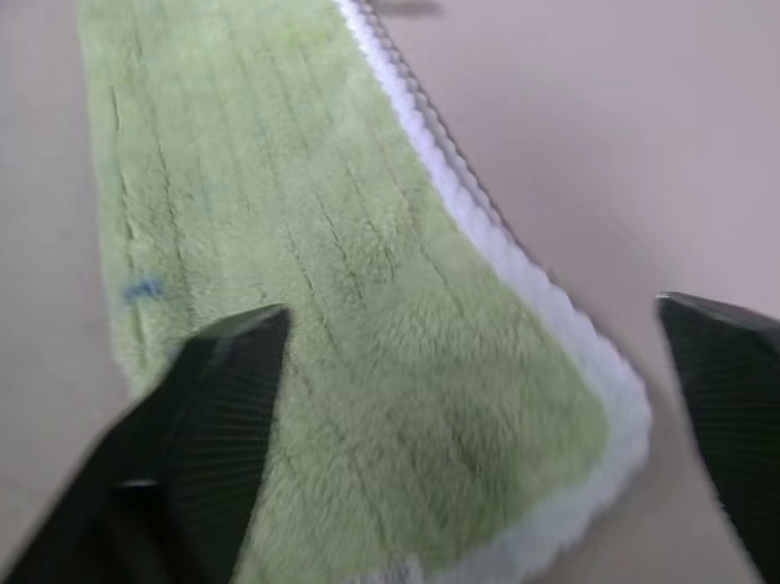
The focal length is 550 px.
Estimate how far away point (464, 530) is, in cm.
12.3
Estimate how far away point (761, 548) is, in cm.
7.2
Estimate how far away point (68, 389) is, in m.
0.152
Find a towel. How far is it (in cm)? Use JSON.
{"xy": [462, 422], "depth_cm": 13.6}
